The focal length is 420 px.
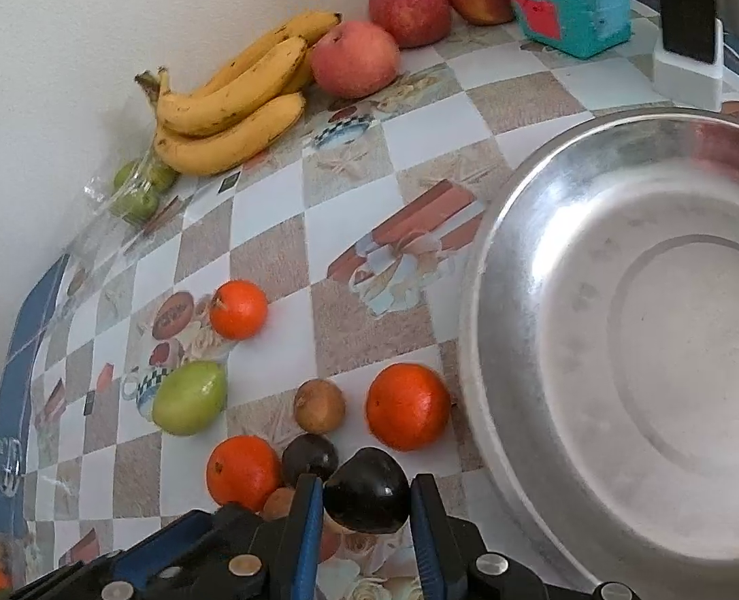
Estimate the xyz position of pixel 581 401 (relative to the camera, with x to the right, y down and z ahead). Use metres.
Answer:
(0.088, 0.038, 0.152)

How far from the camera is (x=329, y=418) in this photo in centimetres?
18.3

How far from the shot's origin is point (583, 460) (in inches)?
5.52

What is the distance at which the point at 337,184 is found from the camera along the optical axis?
0.28m

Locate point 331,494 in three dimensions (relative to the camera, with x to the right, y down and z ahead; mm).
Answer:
(-11, 57, 114)

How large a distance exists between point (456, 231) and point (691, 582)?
0.650 ft

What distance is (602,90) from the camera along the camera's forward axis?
0.23 meters

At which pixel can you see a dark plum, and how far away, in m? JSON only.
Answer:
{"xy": [367, 491], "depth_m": 0.108}

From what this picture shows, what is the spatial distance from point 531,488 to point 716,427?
89 millimetres

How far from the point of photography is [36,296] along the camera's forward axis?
23.19 inches

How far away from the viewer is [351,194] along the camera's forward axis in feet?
0.89

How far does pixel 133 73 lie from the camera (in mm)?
392

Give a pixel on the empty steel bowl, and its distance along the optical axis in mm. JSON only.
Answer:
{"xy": [697, 355], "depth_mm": 137}

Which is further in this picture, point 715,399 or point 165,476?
point 165,476

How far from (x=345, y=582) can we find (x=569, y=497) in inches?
4.19

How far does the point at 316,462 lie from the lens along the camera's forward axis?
0.570 ft

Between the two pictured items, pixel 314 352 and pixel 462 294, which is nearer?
pixel 462 294

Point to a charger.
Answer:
[687, 42]

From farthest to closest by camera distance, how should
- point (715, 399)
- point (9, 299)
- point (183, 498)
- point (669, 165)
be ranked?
point (9, 299), point (183, 498), point (669, 165), point (715, 399)

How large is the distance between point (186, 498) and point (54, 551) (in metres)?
0.23
